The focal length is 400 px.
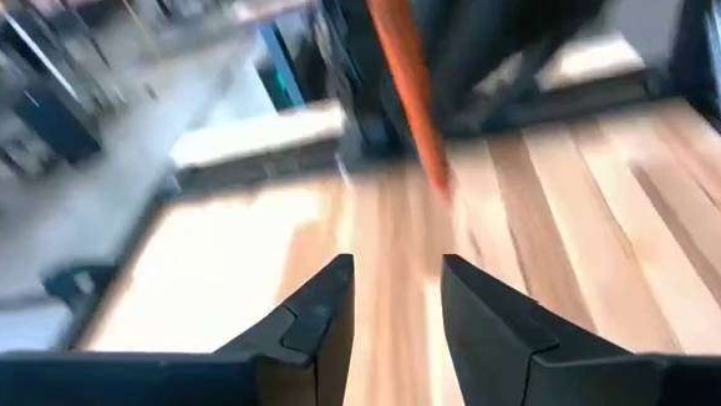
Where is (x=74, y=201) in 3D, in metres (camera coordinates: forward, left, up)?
(2.734, 1.946, 0.012)

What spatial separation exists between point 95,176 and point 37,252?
721 millimetres

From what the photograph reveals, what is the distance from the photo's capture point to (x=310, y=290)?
3.15 inches

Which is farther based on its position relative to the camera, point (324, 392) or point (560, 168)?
point (560, 168)

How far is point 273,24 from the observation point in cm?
145.0

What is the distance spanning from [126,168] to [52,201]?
0.553 metres

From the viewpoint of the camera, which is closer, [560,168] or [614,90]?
[560,168]

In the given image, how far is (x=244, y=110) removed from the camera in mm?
2971

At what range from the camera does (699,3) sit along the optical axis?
15.36 inches

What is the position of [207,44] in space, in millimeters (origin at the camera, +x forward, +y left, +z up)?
(4473, 1699, 1760)

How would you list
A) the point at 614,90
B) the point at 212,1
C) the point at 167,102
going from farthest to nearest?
the point at 212,1 → the point at 167,102 → the point at 614,90

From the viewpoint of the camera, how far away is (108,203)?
2576mm

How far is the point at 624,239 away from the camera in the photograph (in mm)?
361

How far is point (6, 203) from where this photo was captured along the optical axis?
304.5cm

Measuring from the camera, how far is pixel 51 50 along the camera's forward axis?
379.6 centimetres

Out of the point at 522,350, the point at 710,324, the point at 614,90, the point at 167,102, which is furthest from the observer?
the point at 167,102

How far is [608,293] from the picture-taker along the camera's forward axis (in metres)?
0.331

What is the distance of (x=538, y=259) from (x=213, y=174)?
1.597ft

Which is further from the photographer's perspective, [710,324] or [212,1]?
[212,1]

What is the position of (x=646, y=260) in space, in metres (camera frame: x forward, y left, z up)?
(0.341, -0.246, -0.050)

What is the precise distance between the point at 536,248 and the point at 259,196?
37.9 centimetres

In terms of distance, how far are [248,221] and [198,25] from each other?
5.287m

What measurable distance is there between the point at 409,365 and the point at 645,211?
0.871 ft
